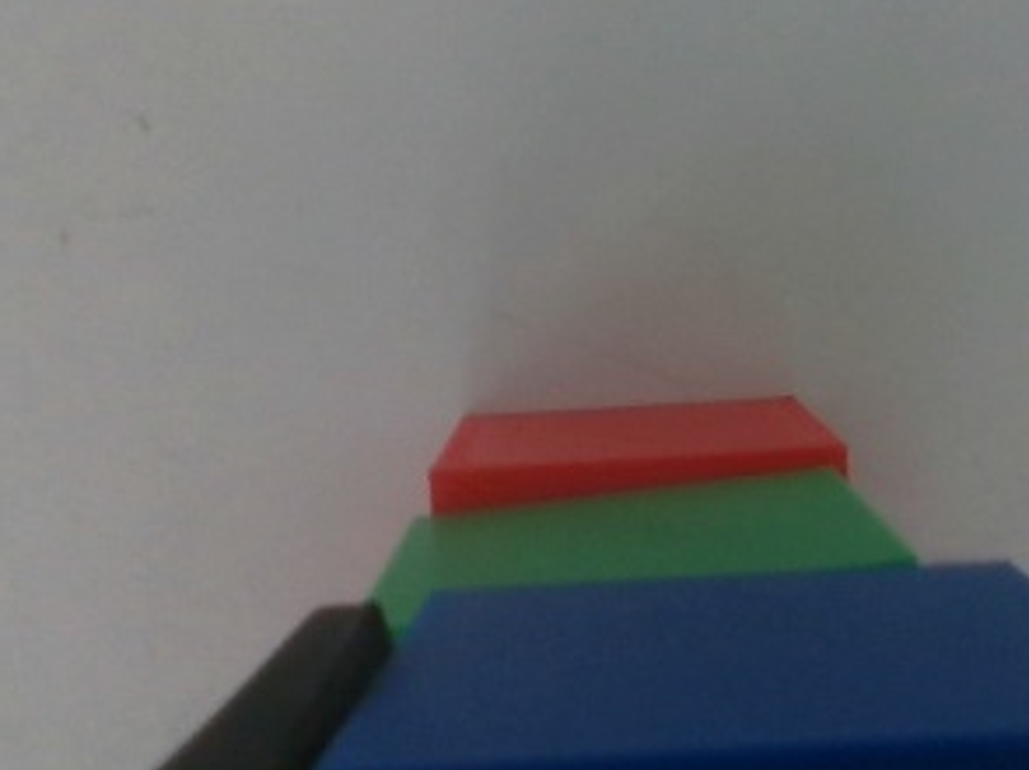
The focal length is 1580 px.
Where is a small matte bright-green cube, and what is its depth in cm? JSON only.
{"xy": [789, 523], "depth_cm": 18.7}
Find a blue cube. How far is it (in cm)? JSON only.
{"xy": [820, 757], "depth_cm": 9.4}
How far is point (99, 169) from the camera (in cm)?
22.8
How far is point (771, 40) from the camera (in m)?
0.233
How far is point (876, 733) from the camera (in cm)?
9.5
